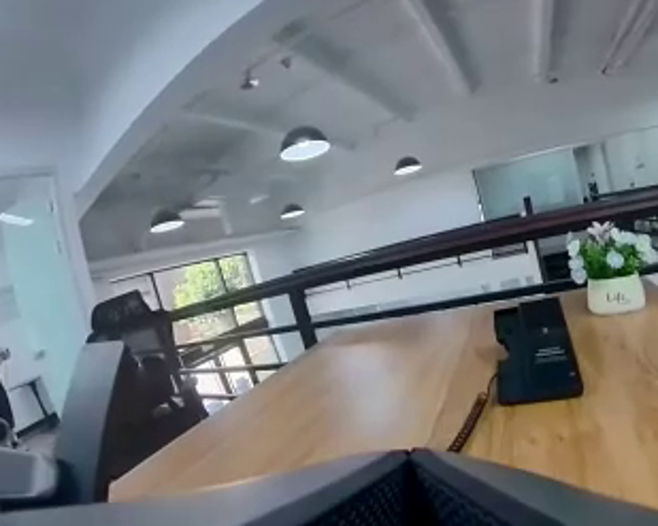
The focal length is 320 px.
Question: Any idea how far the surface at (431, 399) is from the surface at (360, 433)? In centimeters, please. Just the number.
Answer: 12.6

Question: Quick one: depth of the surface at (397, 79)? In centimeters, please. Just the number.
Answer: 430.9

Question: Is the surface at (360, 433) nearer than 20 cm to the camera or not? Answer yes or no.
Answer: no

